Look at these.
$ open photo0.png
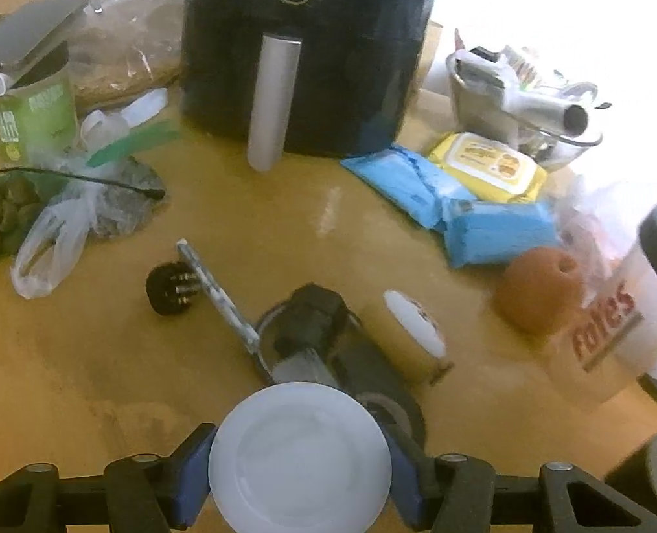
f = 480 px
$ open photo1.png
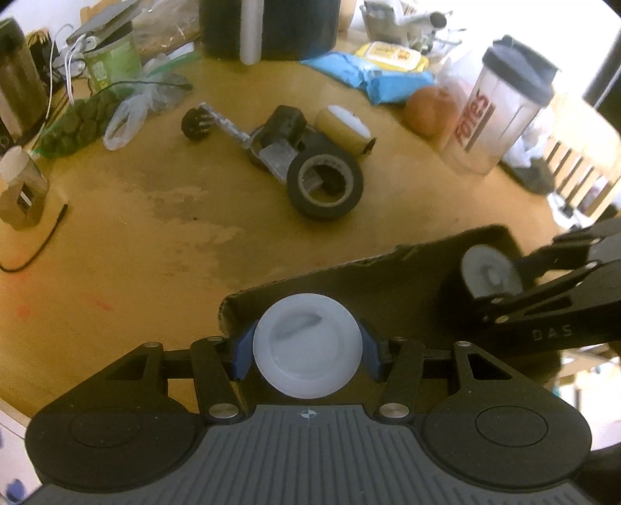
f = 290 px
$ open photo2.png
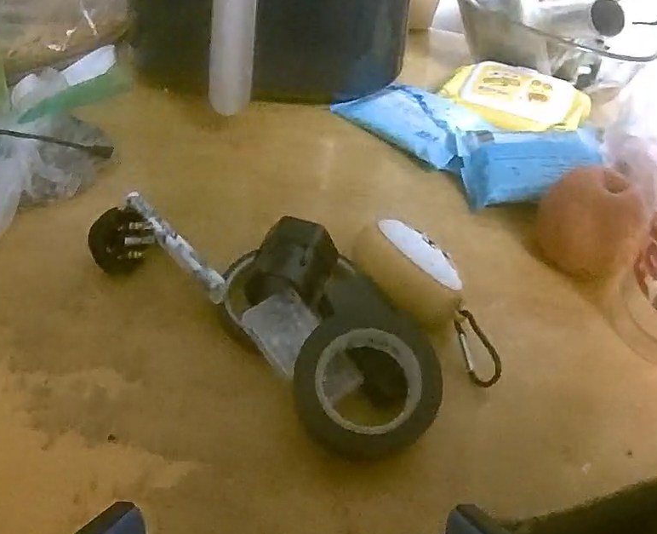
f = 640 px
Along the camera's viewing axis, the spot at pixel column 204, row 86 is 53.3 centimeters out.
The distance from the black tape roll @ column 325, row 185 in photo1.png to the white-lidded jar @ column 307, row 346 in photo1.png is 19.1 centimeters.
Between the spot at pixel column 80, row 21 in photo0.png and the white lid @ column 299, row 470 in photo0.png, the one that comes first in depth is the white lid @ column 299, row 470 in photo0.png.
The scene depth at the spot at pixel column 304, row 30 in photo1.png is 37.0 centimeters.
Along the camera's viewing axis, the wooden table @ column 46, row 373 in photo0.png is 29.3 centimeters out.
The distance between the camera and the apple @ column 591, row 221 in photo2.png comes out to 38.8 centimeters.
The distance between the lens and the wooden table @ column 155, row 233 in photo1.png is 25.2 centimeters.
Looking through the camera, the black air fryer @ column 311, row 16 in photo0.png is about 38.8 centimeters away.
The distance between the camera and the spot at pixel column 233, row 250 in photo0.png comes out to 40.4 centimeters.
